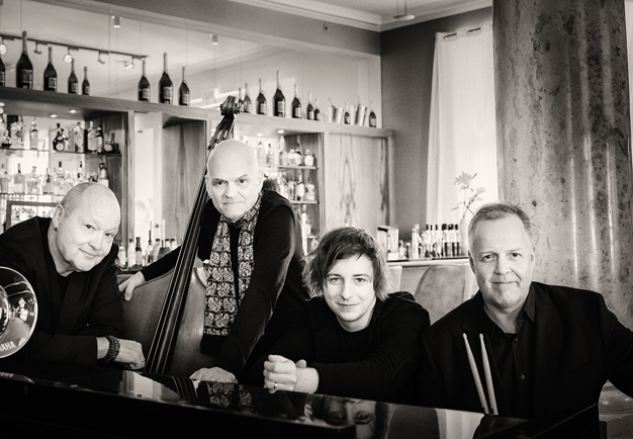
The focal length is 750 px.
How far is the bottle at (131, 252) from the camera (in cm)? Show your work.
Endpoints: (131, 238), (131, 268)
Physical span ≈ 24.5 cm
Apparent span = 268 - 238 = 30 px
Depth = focal length · physical span / apparent span = 750 · 24.5 / 30 = 612.5 cm
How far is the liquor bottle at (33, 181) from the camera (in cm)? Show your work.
Endpoints: (33, 165), (33, 194)
Physical span ≈ 22.6 cm
Apparent span = 194 - 165 = 29 px
Depth = focal length · physical span / apparent span = 750 · 22.6 / 29 = 584.5 cm
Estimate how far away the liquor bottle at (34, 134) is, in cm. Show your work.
Endpoints: (34, 119), (34, 149)
Physical span ≈ 24.7 cm
Apparent span = 149 - 119 = 30 px
Depth = focal length · physical span / apparent span = 750 · 24.7 / 30 = 617.5 cm
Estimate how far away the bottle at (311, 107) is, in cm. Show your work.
Endpoints: (310, 91), (311, 120)
Physical span ≈ 29.5 cm
Apparent span = √((311 - 310)² + (120 - 91)²) = 29 px
Depth = focal length · physical span / apparent span = 750 · 29.5 / 29 = 762.9 cm
